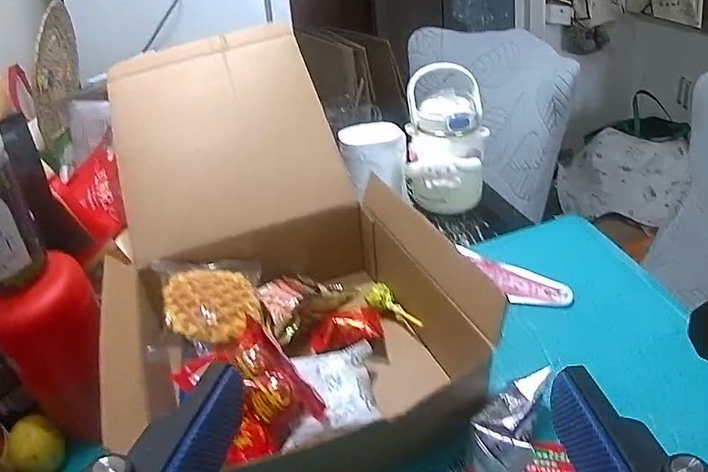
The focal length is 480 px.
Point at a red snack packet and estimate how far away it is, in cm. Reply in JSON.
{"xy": [339, 329], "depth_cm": 42.2}
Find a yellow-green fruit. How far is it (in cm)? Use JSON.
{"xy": [37, 447], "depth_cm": 29.4}
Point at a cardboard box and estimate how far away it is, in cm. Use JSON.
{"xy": [230, 165], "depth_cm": 46.1}
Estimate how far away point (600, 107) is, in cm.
214.2
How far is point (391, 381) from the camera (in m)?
0.401
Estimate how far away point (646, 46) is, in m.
2.010
